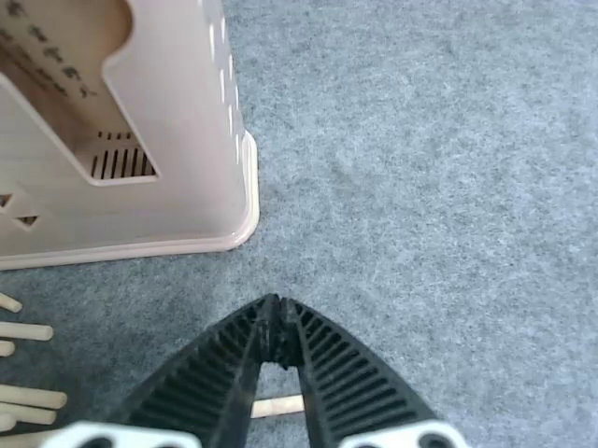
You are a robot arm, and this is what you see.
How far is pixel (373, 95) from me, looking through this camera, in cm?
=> Its depth is about 23.6 centimeters.
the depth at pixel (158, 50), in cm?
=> 9.8 centimeters from the camera.
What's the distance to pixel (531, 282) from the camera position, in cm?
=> 18.2 centimeters.
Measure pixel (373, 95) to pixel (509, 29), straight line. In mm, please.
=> Roughly 107 millimeters.
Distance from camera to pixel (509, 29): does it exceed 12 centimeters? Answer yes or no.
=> yes
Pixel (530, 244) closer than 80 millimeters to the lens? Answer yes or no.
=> no
